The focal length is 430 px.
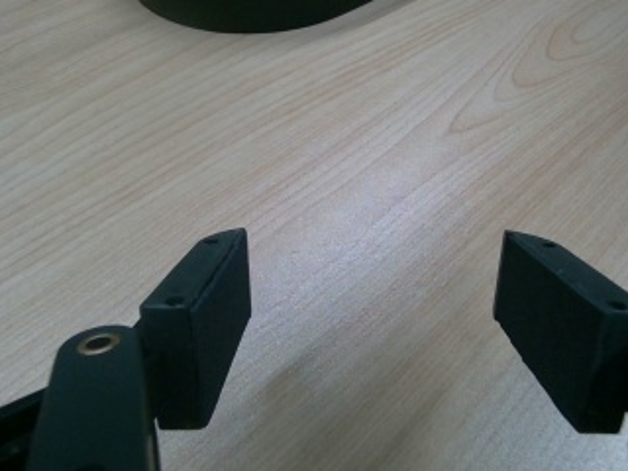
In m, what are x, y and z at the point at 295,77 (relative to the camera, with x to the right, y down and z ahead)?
(-0.008, -0.072, 0.193)

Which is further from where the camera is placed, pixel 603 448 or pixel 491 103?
pixel 491 103

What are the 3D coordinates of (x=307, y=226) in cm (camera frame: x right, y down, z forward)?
(-0.2, -0.3, 14.8)

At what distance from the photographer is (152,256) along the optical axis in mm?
143

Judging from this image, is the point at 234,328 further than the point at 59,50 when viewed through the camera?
No

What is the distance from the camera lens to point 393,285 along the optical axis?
0.134 metres

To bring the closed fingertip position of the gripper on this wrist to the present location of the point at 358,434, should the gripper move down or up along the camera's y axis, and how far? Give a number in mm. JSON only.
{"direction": "down", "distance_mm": 45}

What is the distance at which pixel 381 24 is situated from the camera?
216 millimetres

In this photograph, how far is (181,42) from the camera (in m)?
0.210

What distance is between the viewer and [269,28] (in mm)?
211

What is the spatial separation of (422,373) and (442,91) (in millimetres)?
126

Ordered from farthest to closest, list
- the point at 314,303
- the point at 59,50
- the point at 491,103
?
the point at 59,50
the point at 491,103
the point at 314,303

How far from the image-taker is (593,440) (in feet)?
0.352

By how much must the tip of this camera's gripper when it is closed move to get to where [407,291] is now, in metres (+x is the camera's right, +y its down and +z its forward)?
(0.014, 0.010, 0.020)

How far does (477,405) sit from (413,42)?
0.170 metres

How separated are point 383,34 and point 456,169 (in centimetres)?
9.3

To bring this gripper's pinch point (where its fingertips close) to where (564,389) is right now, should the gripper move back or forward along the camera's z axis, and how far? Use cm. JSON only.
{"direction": "back", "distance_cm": 3.9}

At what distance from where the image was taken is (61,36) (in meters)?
0.215

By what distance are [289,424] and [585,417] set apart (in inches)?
2.79

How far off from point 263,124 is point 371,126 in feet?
0.146

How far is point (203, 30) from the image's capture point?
0.707ft

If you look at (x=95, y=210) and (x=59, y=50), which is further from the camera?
(x=59, y=50)

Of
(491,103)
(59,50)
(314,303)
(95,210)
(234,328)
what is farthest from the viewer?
(59,50)

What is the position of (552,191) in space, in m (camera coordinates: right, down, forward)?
(0.089, -0.016, 0.154)

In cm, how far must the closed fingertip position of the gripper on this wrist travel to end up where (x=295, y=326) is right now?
3.2

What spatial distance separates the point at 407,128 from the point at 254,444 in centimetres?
12.9

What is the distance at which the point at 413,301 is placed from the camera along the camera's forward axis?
13.1cm
